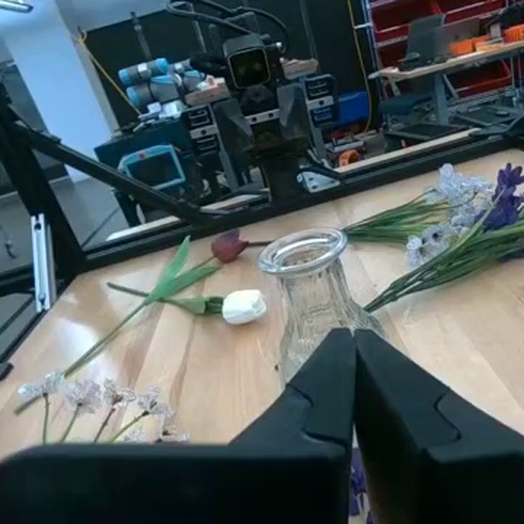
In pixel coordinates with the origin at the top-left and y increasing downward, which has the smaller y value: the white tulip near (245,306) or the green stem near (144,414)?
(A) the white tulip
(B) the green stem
(A) the white tulip
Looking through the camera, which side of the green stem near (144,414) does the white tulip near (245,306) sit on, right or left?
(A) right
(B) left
(A) right
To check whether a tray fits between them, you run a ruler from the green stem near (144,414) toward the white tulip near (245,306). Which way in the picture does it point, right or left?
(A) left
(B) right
(B) right
